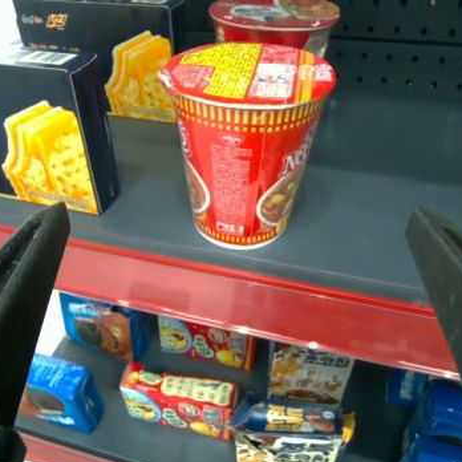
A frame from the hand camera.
For the red paper noodle cup, the width is 7 centimetres.
The photo places the red paper noodle cup at a depth of 21 centimetres.
A ruler laid along the red paper noodle cup would read about 11 centimetres.
